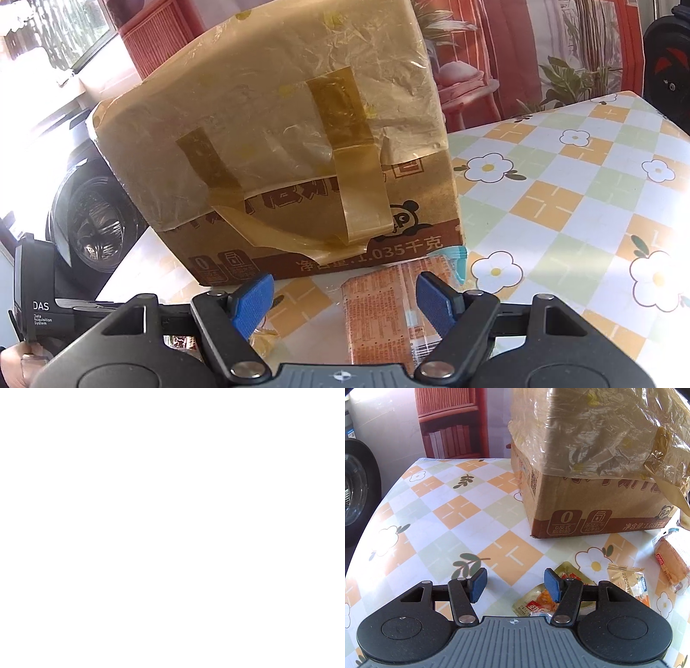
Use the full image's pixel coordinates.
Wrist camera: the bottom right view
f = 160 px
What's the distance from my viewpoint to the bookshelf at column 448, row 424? 0.365 m
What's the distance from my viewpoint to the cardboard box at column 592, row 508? 0.159 m
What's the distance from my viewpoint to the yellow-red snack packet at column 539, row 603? 0.149 m
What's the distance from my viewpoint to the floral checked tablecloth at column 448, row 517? 0.217 m
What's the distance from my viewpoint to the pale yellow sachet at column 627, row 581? 0.133 m
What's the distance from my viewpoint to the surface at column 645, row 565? 0.176 m
